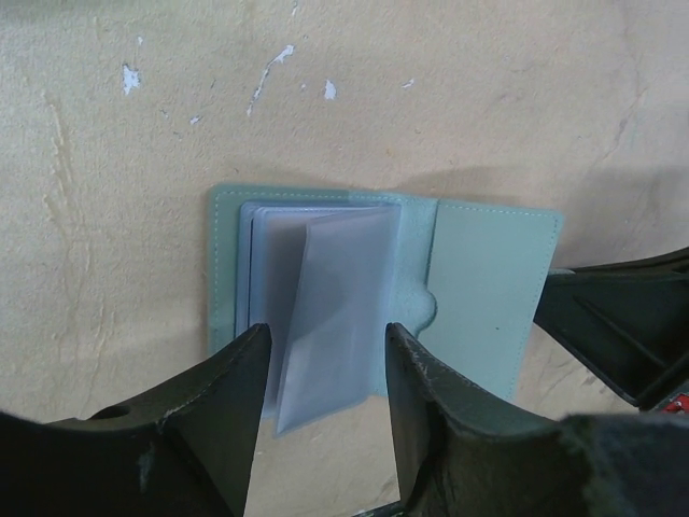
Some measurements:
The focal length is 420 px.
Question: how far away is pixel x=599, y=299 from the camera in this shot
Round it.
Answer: approximately 21 cm

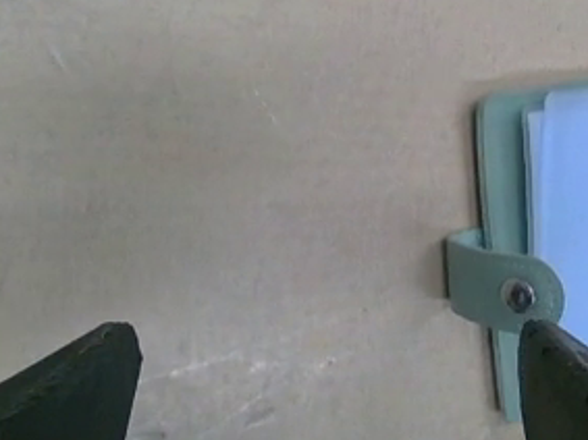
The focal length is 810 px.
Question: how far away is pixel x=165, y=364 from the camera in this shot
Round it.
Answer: approximately 21 cm

